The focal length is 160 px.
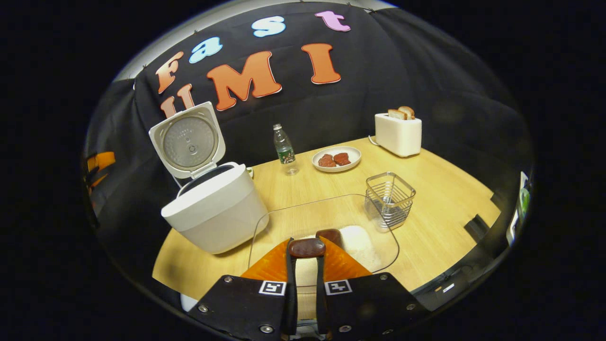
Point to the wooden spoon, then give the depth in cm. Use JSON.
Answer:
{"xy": [308, 247], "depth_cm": 10.7}

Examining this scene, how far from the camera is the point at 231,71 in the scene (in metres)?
0.556

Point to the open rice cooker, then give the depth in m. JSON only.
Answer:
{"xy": [215, 203], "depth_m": 0.249}

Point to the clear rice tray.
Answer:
(303, 213)

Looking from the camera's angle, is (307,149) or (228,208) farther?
(307,149)

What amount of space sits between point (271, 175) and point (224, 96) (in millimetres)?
561

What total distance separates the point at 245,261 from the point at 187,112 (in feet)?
1.683

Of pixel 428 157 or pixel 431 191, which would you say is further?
pixel 428 157

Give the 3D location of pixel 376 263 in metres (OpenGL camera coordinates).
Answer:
(0.137, -0.187, -0.212)

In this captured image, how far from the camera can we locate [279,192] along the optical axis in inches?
21.40

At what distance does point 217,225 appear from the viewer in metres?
0.264

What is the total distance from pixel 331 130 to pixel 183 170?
2.487 feet

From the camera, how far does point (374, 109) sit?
0.757 m

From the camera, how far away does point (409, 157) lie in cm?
53.4

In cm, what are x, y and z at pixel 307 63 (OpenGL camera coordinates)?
(2.2, 66.3, -59.3)

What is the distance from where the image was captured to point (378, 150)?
2.154ft

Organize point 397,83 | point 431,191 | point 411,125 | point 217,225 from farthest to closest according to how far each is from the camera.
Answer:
1. point 397,83
2. point 411,125
3. point 431,191
4. point 217,225

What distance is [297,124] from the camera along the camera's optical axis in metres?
0.787

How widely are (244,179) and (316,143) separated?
643 millimetres

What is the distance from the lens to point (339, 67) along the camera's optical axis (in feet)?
2.013
